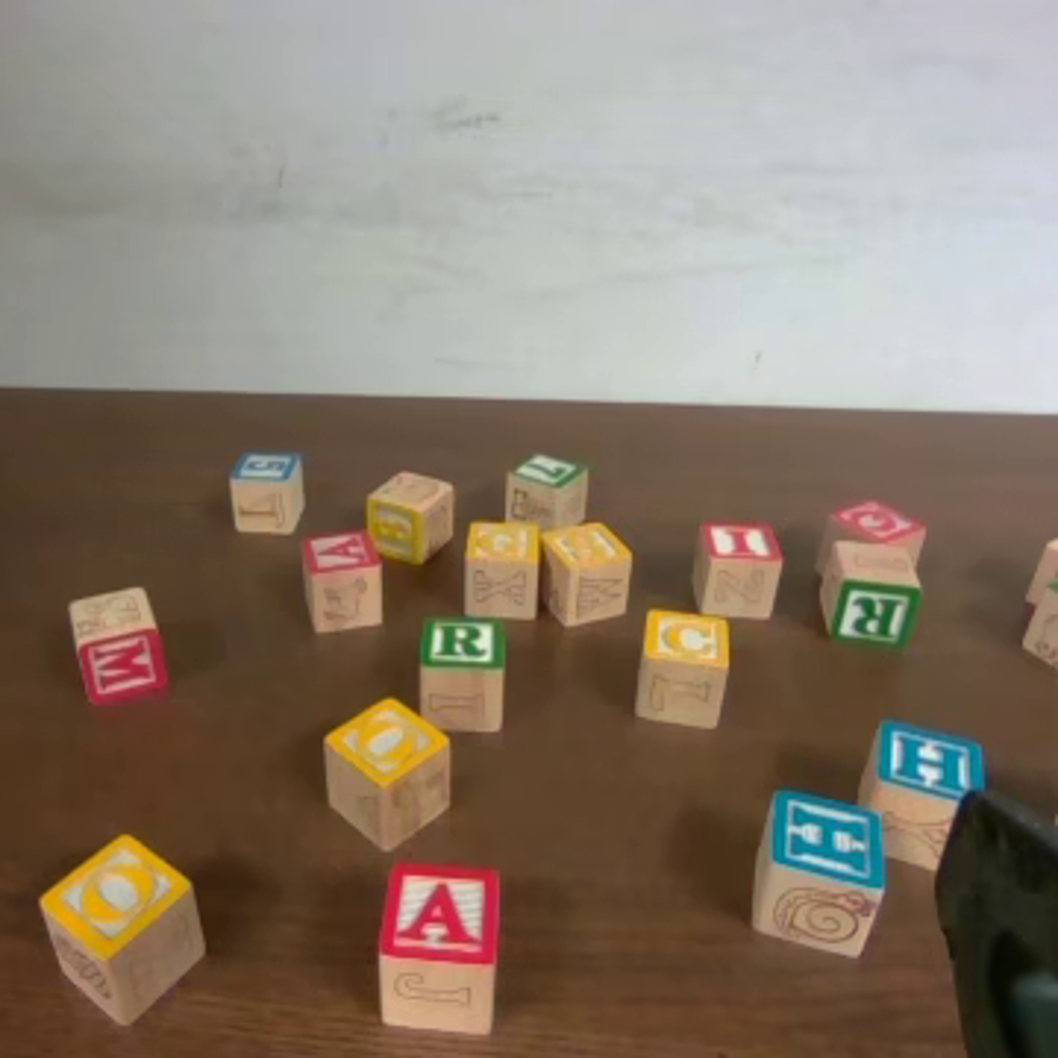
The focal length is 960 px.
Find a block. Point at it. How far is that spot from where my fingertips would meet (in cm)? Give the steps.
Where the fingertips would meet: pixel (402, 868), depth ≈ 9.5 cm
Block: pixel (121, 906), depth ≈ 25.5 cm
Forward = object depth - fingertip depth = 25.5 - 9.5 = 16.0 cm
Right of the fingertips ≈ -7.7 cm
Down from the fingertips ≈ 6.7 cm
Straight-line distance = √(forward² + right² + down²) = √(16.0² + (-7.7)² + 6.7²) = 19.0 cm
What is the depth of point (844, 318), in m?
0.57
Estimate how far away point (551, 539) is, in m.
0.41
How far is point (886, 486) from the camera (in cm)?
51.4
